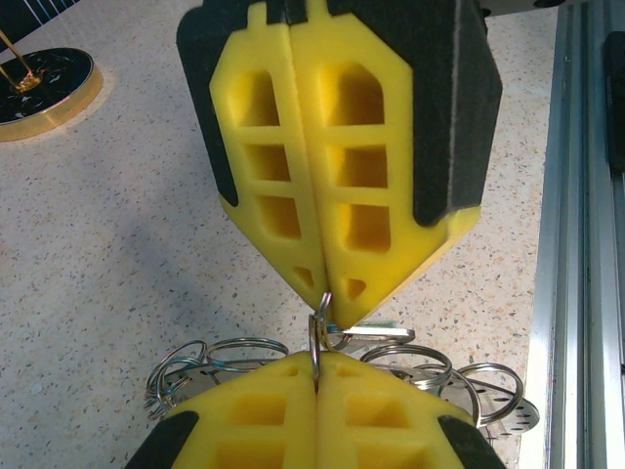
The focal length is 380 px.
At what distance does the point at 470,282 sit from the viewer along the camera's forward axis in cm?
25.2

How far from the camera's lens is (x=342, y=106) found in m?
0.065

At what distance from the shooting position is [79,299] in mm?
279

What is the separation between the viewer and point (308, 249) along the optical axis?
7.9 centimetres

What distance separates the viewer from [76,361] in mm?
251

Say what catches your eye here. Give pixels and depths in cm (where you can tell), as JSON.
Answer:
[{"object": "keyring", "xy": [244, 354]}, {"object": "aluminium rail", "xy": [586, 244], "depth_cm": 26.4}]

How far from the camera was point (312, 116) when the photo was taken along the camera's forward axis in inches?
2.54

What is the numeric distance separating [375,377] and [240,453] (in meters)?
0.030

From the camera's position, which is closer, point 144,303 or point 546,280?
point 546,280

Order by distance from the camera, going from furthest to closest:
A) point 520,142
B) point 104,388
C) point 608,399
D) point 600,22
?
point 600,22 → point 520,142 → point 104,388 → point 608,399

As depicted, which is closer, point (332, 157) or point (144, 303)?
point (332, 157)

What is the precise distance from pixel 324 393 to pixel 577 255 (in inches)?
10.29

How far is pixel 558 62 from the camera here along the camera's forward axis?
15.21 inches

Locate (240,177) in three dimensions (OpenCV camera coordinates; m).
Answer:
(-0.015, -0.012, 0.079)

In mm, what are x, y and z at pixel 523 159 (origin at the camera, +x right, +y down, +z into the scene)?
(174, -61, 310)

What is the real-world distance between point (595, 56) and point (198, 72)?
0.465m

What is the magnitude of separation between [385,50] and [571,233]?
280 mm

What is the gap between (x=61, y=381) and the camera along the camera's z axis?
0.244 meters
